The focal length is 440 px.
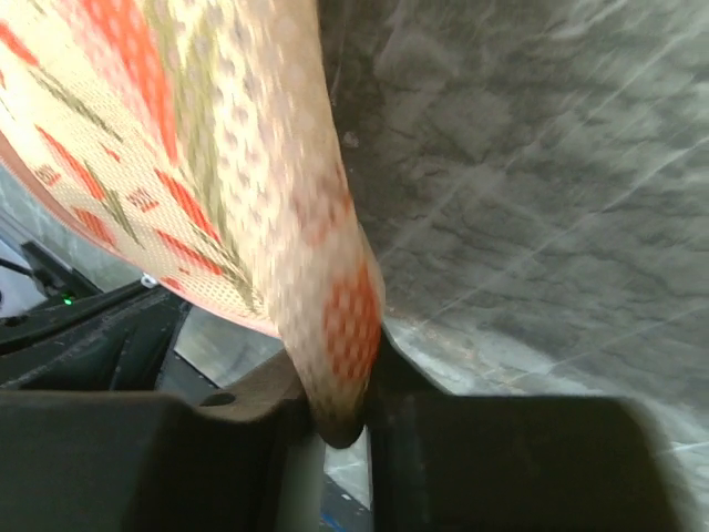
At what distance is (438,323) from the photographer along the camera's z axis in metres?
0.162

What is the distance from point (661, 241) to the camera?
0.340 feet

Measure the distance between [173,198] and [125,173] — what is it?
0.021m

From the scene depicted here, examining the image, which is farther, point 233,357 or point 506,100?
point 233,357

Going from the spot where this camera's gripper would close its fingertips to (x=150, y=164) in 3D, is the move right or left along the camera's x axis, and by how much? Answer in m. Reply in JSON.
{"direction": "left", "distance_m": 0.061}

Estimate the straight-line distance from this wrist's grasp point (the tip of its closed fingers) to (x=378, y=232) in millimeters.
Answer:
32

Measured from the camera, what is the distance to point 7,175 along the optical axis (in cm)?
37.6

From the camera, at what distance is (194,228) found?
14.5cm

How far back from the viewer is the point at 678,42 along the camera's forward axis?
0.084 meters

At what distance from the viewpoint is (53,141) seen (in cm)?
15.3

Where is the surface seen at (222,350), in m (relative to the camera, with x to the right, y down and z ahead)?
(-0.097, 0.060, 0.299)

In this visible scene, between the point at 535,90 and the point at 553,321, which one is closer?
the point at 535,90

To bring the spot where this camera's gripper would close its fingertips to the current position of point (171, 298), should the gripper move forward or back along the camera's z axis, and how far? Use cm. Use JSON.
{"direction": "forward", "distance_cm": 6.6}

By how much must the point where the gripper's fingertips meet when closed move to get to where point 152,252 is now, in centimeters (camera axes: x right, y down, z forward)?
(-7.8, -2.3, 2.2)

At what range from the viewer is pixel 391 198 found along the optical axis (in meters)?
0.144

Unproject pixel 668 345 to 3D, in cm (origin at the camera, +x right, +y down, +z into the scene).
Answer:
(8.2, 2.2, 11.6)

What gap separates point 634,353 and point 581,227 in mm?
41

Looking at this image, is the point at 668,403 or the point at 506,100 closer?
the point at 668,403

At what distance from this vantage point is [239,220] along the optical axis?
0.304 feet

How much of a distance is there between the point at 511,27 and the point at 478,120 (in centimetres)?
2.3

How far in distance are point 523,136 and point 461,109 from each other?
18 millimetres

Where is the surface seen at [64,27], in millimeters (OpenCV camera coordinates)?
(-84, -67, 122)

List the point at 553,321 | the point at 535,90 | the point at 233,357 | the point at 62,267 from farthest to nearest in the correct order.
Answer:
1. the point at 62,267
2. the point at 233,357
3. the point at 553,321
4. the point at 535,90

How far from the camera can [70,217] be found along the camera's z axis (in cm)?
18.3

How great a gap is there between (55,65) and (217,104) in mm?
82

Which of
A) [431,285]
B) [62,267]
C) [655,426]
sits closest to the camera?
[655,426]

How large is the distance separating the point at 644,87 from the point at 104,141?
151 millimetres
